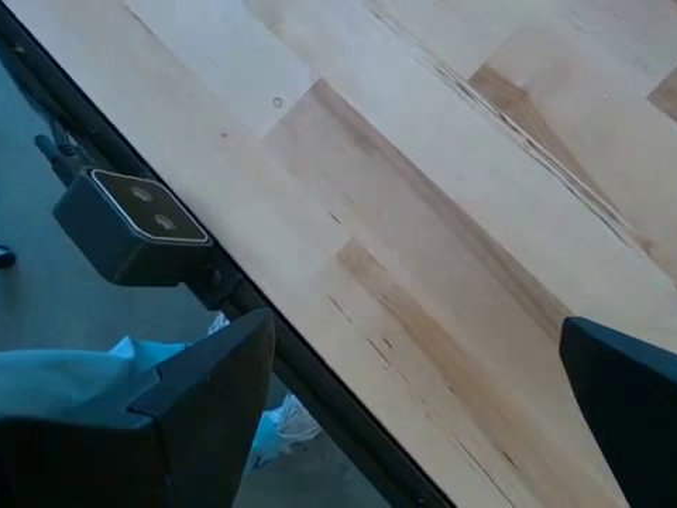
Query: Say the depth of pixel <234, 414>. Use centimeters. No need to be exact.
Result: 9 centimeters.
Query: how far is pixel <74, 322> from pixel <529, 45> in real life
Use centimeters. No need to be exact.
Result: 144 centimeters.
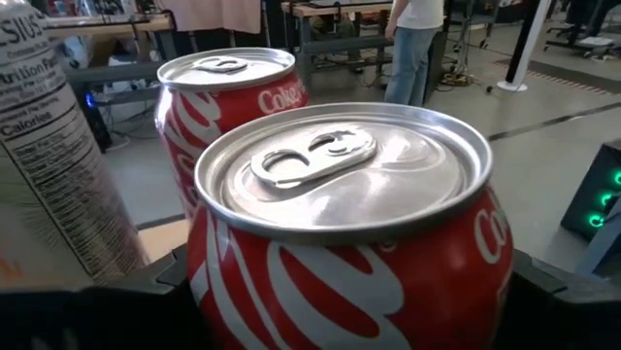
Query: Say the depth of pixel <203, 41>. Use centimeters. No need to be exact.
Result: 445 centimeters.
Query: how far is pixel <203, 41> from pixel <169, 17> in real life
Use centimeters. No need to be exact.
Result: 210 centimeters.
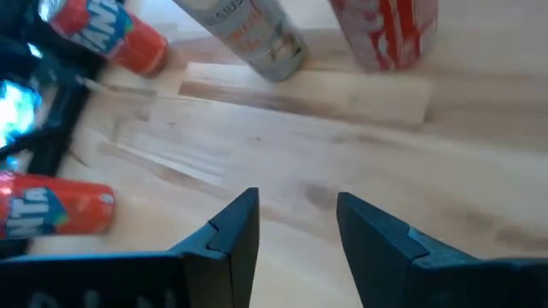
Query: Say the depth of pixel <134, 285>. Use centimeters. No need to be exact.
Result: 4 centimeters.
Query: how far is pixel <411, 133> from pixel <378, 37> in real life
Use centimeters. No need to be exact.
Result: 7 centimeters.
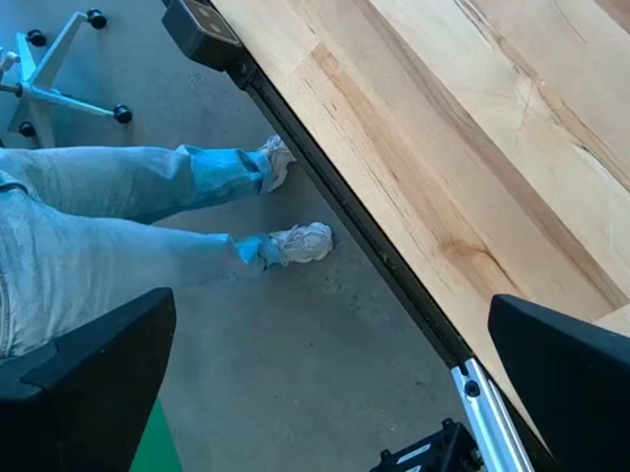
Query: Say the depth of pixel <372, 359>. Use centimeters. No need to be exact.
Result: 121 centimeters.
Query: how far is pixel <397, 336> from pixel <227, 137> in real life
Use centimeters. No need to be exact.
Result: 82 centimeters.
